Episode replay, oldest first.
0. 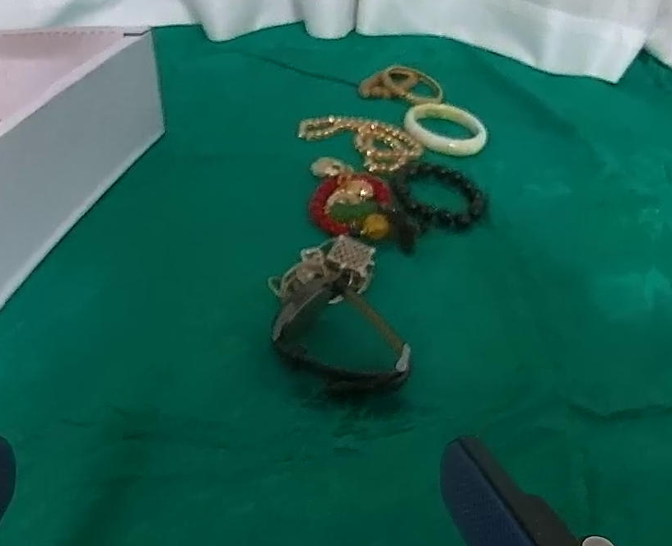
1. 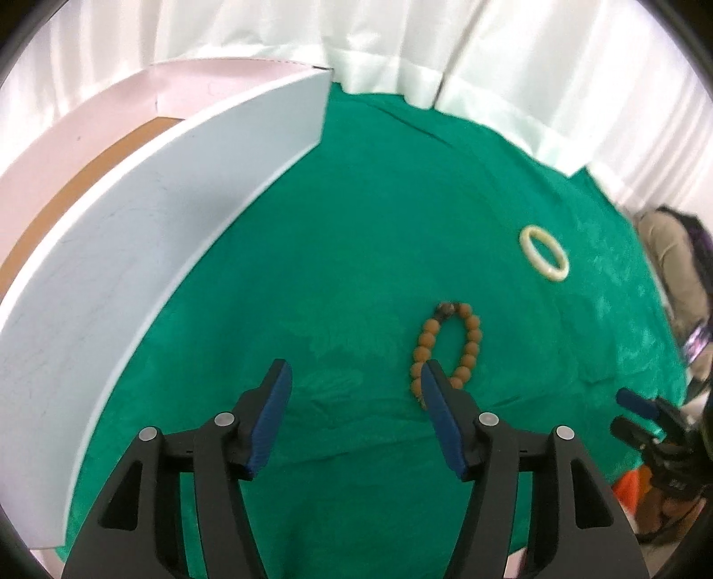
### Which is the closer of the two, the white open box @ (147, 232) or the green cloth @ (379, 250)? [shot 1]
The white open box is in front.

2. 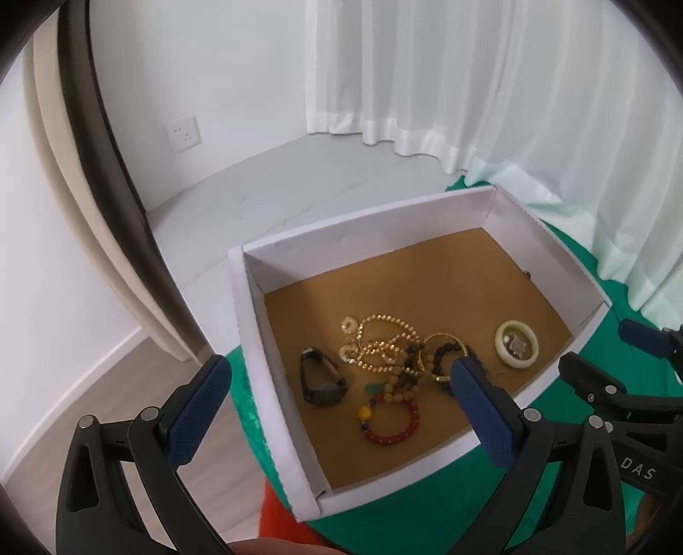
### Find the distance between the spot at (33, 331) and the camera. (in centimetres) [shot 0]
It's roughly 25.5 cm from the lens.

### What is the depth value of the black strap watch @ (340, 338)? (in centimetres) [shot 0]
I'd say 27.8 cm.

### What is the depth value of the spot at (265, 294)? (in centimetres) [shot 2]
About 37.9 cm.

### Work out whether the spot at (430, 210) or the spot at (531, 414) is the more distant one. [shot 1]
It would be the spot at (430, 210).

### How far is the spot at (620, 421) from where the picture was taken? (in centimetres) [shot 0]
Close to 25.2 cm.

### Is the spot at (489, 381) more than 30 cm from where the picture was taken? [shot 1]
No.

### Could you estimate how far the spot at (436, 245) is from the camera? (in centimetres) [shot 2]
43.7 cm, roughly.

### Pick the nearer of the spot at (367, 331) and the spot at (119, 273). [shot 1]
The spot at (119, 273) is in front.

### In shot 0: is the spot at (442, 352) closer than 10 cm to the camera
No.

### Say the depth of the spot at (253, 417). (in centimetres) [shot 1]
7.6 cm.

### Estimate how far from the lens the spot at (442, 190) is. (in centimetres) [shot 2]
It's about 58.5 cm away.

